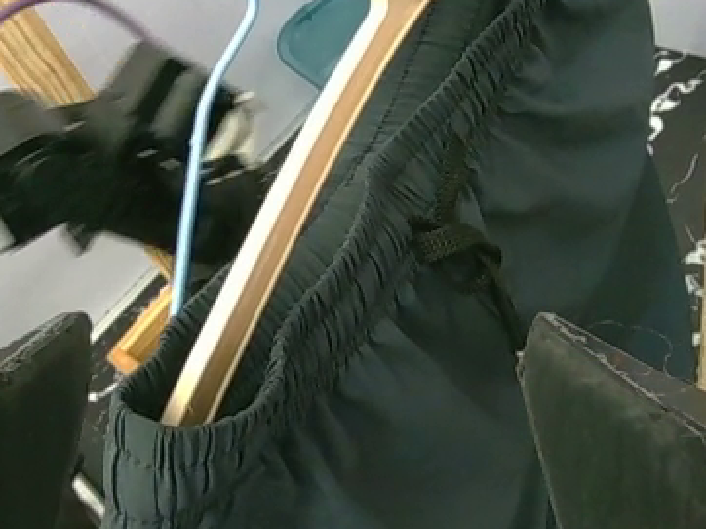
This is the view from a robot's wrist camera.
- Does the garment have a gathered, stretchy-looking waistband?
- Yes, its waistband is gathered and looks elastic.
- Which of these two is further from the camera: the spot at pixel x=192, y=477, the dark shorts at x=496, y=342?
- the dark shorts at x=496, y=342
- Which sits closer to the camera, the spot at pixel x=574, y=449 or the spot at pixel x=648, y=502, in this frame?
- the spot at pixel x=648, y=502
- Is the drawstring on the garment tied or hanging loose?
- The drawstring looks tied in a knot at the front.
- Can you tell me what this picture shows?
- A close-up view between two dark gripper fingers shows a dark garment with an elastic waistband, a wooden hanger tucked into it, a light blue hanger beside it and blurry black machinery behind.
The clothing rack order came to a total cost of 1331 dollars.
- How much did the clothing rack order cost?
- 1331 dollars
